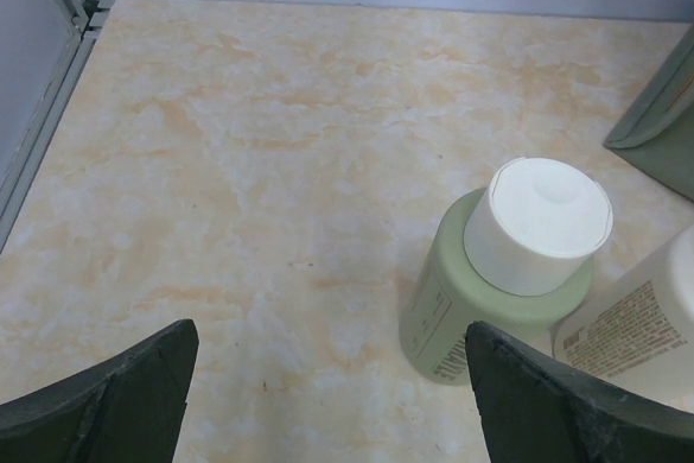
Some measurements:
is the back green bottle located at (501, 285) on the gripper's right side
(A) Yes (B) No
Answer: A
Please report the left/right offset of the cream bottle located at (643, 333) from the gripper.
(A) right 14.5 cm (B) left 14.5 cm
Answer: A
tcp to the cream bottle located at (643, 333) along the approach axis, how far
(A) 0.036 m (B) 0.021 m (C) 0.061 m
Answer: A
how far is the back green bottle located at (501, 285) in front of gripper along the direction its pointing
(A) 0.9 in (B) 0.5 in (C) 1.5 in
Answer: C
